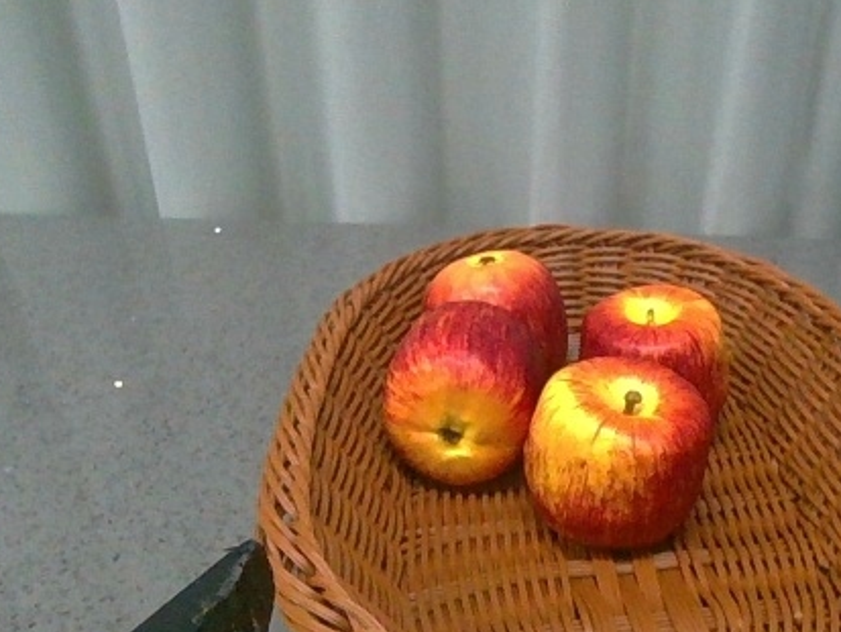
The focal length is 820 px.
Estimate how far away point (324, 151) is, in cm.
66.7
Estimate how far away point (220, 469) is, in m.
0.370
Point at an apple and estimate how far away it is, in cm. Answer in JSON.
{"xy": [620, 437], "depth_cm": 27.8}
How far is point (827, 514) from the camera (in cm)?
31.4
